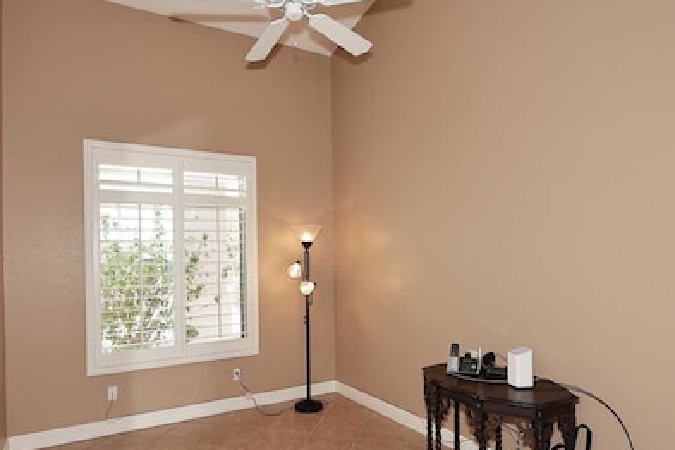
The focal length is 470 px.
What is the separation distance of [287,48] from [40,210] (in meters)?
2.87

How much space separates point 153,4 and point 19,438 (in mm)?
3795

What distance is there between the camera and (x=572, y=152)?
2943mm

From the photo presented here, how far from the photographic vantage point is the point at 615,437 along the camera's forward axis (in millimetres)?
2647

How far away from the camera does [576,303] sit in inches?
114

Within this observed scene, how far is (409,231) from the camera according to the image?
165 inches

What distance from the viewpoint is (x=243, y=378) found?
4.56 meters

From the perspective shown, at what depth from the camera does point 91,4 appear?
13.4 feet

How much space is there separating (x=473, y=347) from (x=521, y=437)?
68cm

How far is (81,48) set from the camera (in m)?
4.00

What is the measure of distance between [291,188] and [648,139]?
3.20m

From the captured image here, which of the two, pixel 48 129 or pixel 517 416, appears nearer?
pixel 517 416

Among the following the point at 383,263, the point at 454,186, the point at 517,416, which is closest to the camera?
the point at 517,416

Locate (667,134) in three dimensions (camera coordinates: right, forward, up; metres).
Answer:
(1.66, 2.50, 0.45)

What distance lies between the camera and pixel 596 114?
2.82 meters

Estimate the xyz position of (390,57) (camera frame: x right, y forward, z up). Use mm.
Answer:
(474, 4459, 1514)

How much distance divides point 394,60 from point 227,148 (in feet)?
5.78

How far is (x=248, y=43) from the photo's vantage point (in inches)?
191

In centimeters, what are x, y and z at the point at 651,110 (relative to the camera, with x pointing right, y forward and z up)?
(162, 257, 58)

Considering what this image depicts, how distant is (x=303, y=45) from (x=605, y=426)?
432 cm

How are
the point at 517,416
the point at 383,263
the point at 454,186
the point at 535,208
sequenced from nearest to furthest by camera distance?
the point at 517,416 < the point at 535,208 < the point at 454,186 < the point at 383,263

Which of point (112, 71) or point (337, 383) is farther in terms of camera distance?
point (337, 383)

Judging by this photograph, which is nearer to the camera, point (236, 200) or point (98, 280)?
point (98, 280)
